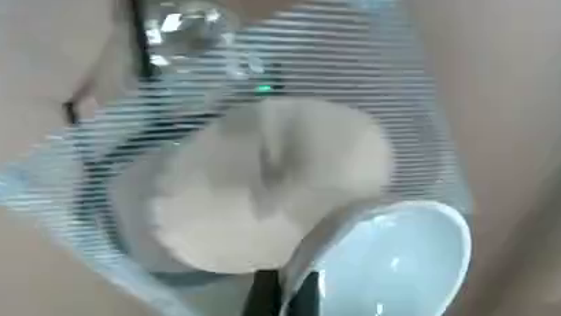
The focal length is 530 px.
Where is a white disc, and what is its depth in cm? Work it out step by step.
Location: (266, 180)
Edges: (162, 253), (361, 111)
Size in the image = √((361 - 162)² + (253 - 111)²) = 244 px
True size ≈ 8.5 cm
Distance = focal length × true size / size in the image = 530 × 8.5 / 244 = 18.5 cm
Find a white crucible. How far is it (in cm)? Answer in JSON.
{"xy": [395, 263], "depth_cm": 15.8}
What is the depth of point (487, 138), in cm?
41.3
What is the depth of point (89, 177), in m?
0.156
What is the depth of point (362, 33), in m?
0.148
